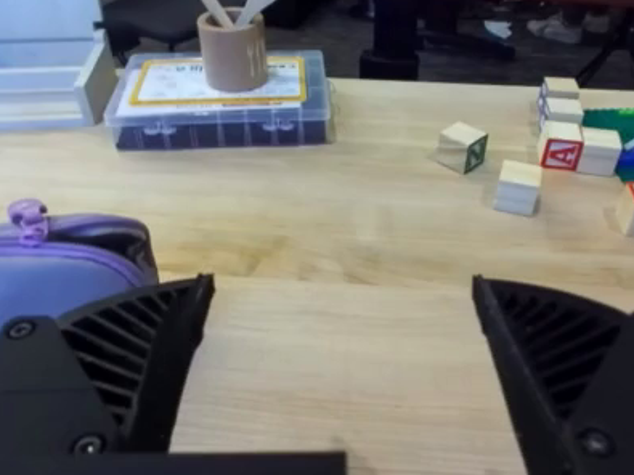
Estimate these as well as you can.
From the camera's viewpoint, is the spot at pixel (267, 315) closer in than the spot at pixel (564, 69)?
yes

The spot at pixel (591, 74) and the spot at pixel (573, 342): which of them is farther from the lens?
the spot at pixel (591, 74)

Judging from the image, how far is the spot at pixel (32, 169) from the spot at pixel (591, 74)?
approximately 227.7 cm

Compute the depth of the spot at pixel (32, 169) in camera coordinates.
approximately 51.3 cm

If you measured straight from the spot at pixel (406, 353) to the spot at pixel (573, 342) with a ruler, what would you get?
approximately 22.4 cm

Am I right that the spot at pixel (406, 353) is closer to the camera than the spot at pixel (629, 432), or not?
no

